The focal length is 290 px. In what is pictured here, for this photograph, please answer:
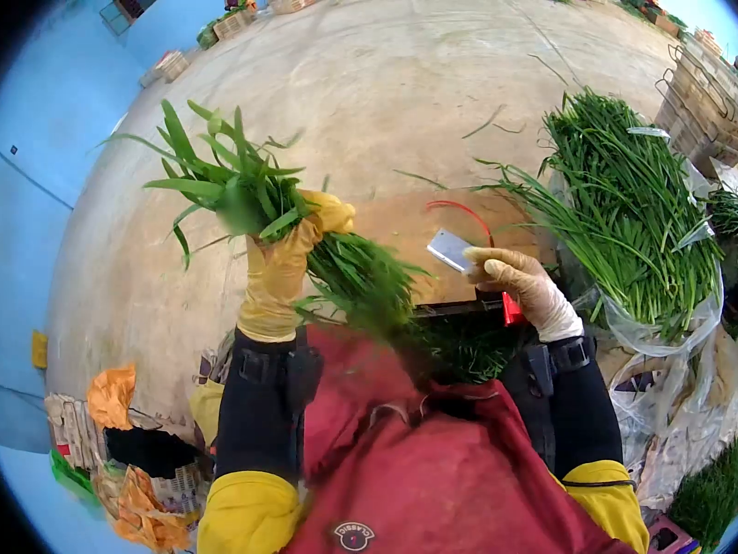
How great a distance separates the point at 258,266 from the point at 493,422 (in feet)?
1.18

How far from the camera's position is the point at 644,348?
341 mm

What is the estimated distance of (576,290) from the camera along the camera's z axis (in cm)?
63.8

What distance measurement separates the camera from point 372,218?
76.7cm

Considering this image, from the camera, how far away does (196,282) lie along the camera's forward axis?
3.817 feet

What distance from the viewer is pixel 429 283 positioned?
25.12 inches

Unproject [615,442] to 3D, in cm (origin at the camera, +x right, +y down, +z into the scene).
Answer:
(32.3, 22.4, 21.8)

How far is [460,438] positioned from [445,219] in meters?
0.52

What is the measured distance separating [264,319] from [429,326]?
0.54 metres

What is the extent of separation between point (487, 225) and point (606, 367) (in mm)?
726

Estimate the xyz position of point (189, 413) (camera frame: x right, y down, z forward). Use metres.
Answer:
(-0.822, 0.604, 0.981)

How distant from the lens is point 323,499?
21.4 centimetres

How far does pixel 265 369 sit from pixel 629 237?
64.0 cm

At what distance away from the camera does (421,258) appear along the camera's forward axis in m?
0.67

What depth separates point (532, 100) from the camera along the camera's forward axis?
3.482 feet

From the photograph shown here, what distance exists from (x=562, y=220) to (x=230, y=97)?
2.35 metres

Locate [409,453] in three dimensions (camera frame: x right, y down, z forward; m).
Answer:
(0.041, 0.193, 0.266)

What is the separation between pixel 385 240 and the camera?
72.1 cm
